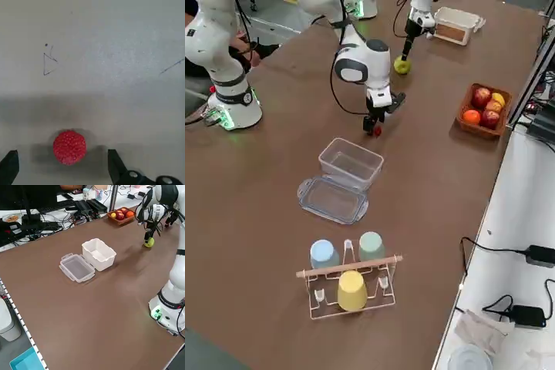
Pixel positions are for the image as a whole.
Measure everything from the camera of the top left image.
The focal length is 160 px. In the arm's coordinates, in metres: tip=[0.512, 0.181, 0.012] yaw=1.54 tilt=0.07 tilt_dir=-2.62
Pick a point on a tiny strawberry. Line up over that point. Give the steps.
Tiny strawberry: at (70, 146)
Going straight down, the gripper lands at: (64, 150)
Error right in the picture ≈ 0.007 m
Error up in the picture ≈ 0.009 m
Picture right, in the arm's axes = (cos(yaw), sin(yaw)) = (cos(1.54), sin(1.54)) = (0.031, 1.000)
Picture up, in the arm's axes = (-sin(yaw), cos(yaw)) = (-1.000, 0.031)
Move = error right × picture right + error up × picture up = 0.007 × (0.031, 1.000) + 0.009 × (-1.000, 0.031) = (-0.009, 0.007) m
Target = tip + move = (0.512, 0.181) + (-0.009, 0.007) = (0.503, 0.188) m
Distance to move = √((-0.009)² + 0.007²) = 0.011 m
Lined up before the move (within 0.02 m)? 0.011 < 0.02, so yes
